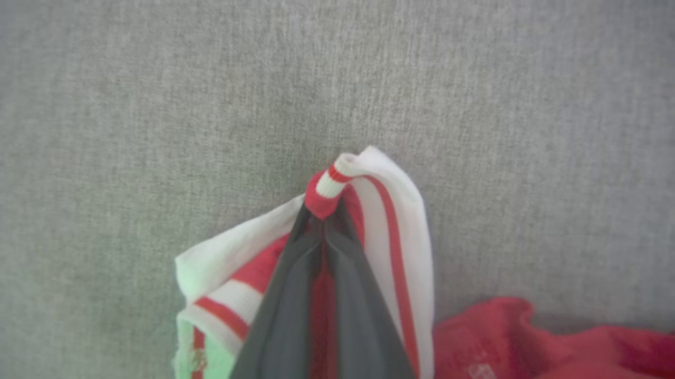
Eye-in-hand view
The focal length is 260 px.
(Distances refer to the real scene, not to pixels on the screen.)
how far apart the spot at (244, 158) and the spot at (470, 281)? 8.8 centimetres
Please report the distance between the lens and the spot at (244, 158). 9.1 centimetres
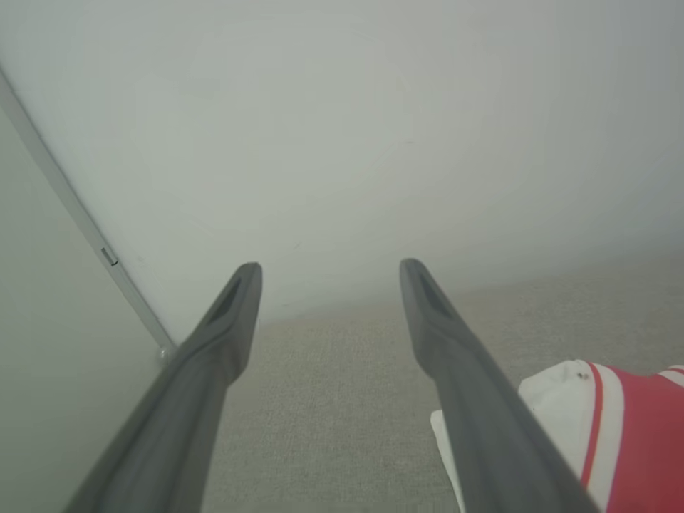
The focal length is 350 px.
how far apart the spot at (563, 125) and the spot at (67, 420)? 81.6 centimetres
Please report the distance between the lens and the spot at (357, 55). 45.0 centimetres
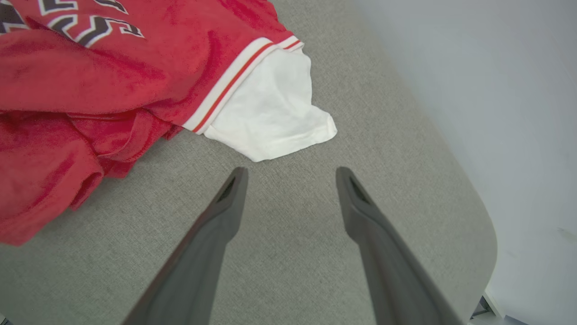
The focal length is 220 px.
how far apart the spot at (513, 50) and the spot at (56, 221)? 59.4 centimetres
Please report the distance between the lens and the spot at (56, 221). 17.7 centimetres
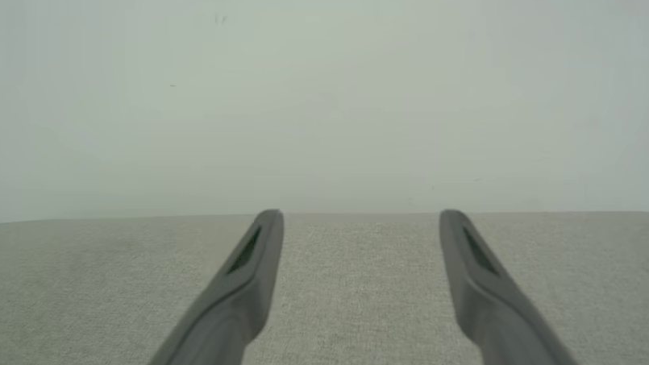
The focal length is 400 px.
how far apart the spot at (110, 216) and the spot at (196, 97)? 32.4 centimetres
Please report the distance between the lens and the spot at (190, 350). 7.0 centimetres
